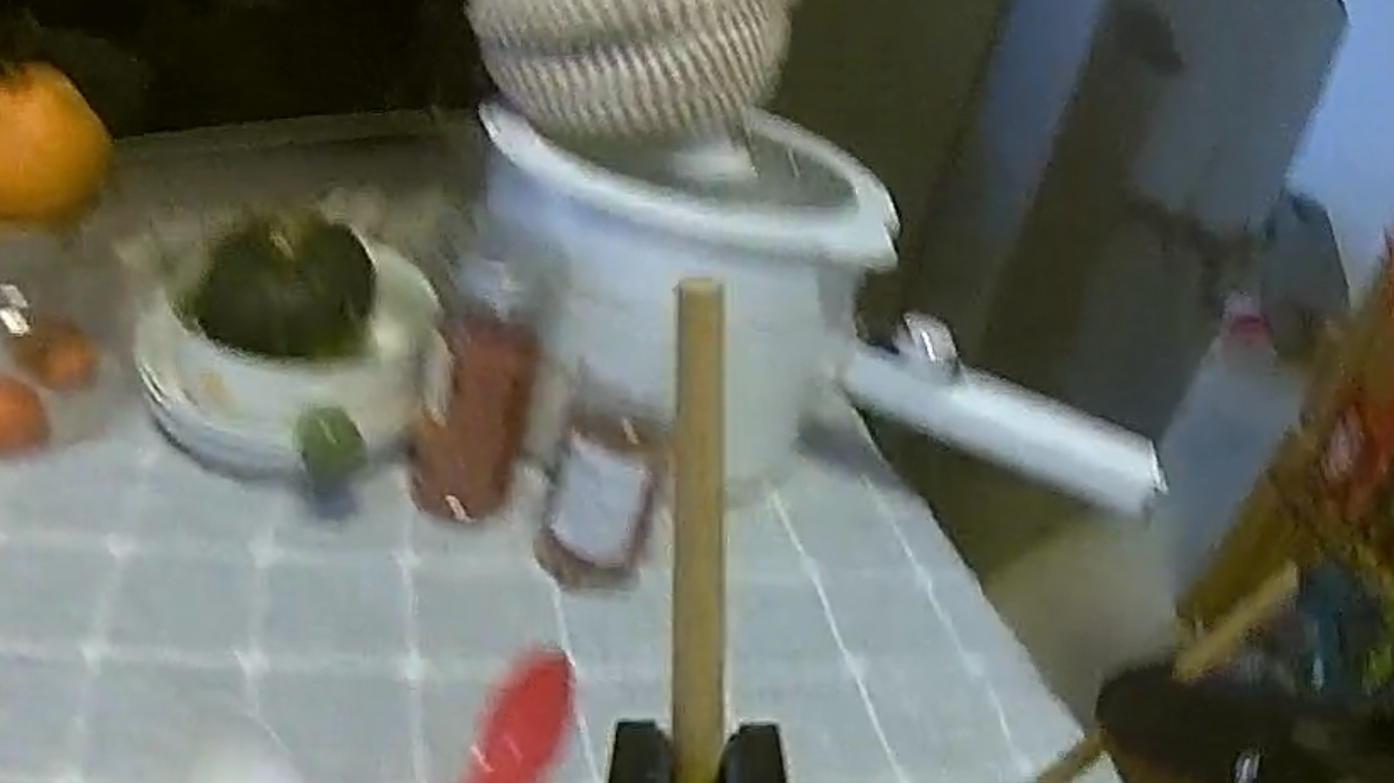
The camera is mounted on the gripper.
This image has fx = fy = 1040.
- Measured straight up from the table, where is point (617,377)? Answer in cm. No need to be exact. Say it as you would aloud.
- Eleven centimetres
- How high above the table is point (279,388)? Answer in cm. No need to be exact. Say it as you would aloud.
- Six centimetres
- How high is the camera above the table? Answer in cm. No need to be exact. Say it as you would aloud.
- Thirty-four centimetres
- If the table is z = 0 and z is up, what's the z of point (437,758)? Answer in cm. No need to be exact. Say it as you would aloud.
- Zero centimetres
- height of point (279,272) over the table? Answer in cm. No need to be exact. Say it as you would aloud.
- Ten centimetres
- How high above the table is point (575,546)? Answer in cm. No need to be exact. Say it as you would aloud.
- Two centimetres
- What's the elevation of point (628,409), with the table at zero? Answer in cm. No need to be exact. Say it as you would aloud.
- Ten centimetres
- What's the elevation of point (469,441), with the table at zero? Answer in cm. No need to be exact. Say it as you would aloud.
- Five centimetres
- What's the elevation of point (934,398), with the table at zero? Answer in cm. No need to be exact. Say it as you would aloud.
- Nine centimetres
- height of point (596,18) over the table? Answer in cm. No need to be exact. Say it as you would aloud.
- Twenty-five centimetres
